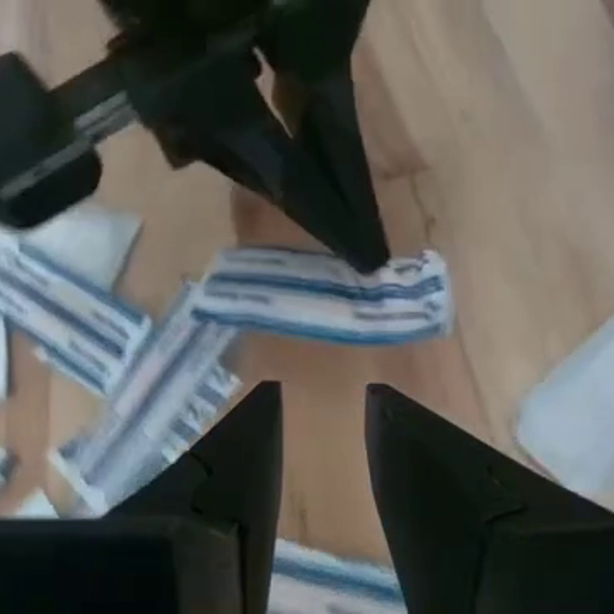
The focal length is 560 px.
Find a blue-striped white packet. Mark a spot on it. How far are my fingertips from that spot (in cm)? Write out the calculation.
Where the fingertips would meet: at (330, 403), depth ~ 10.9 cm
Blue-striped white packet: at (280, 290), depth ~ 18.6 cm
Ahead = object depth - fingertip depth = 18.6 - 10.9 = 7.7 cm
Right of the fingertips ~ -0.9 cm
Down from the fingertips ~ -2.4 cm
Straight-line distance = sqrt(ahead**2 + right**2 + down**2) = sqrt(7.7**2 + (-0.9)**2 + (-2.4)**2) = 8.1 cm
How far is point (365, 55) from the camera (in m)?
0.258
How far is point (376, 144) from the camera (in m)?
0.237
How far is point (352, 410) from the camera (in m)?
0.195
